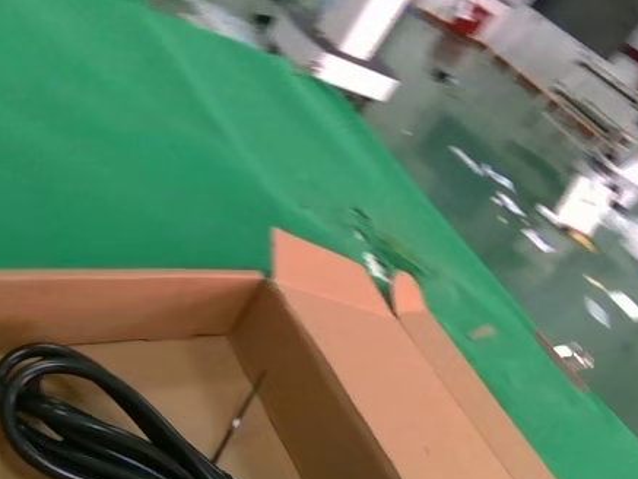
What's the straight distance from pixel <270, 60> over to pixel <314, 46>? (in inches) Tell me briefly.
About 85.8in, straight-line.
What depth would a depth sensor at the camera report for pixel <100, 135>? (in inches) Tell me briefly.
Approximately 17.1in.
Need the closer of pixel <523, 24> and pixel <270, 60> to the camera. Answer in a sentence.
It looks like pixel <270, 60> is nearer.
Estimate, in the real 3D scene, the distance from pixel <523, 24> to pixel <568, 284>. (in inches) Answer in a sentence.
I'd say 131.1in.
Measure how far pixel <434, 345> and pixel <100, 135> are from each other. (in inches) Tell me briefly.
About 12.4in apart.
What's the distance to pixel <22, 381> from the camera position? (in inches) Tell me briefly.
8.9in from the camera.
